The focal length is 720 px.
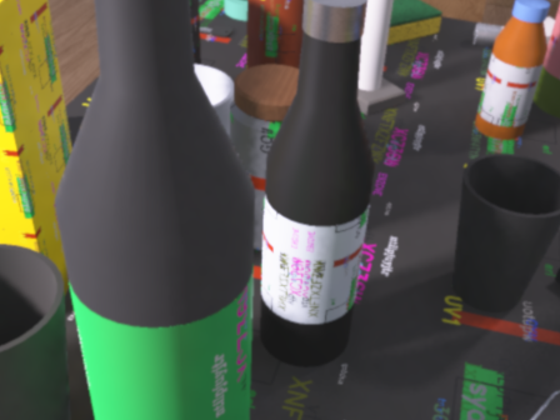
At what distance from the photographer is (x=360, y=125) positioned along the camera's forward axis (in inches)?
14.72

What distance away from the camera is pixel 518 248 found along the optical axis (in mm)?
456

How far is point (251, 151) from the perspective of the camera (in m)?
0.488

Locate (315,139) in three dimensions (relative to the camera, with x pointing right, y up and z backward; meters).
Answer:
(0.018, 0.036, -0.365)

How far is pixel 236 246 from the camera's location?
0.275 metres

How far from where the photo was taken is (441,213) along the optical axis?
1.949 feet

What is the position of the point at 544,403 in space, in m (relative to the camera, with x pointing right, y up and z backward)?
(0.167, -0.122, -0.440)

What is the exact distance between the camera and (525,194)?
501 millimetres

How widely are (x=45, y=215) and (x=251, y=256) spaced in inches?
8.05

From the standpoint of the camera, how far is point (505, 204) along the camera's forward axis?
0.511m

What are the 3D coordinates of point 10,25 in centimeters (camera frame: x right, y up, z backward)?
(-13.7, 9.4, -38.2)

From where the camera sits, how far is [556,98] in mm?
727

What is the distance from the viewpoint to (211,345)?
294 mm
